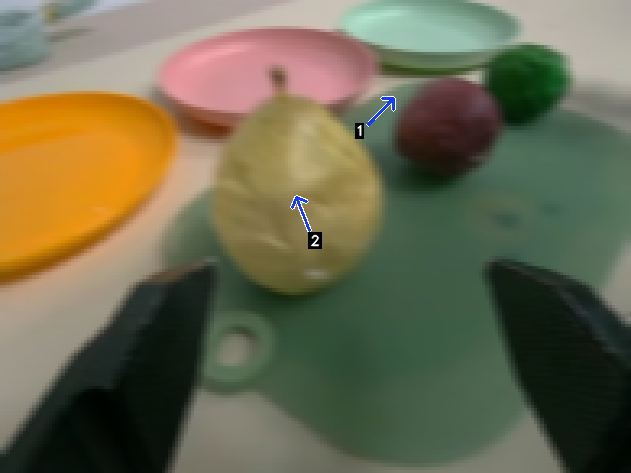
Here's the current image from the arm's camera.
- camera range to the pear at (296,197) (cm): 13.9
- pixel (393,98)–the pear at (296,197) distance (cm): 24.0
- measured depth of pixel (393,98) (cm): 34.0
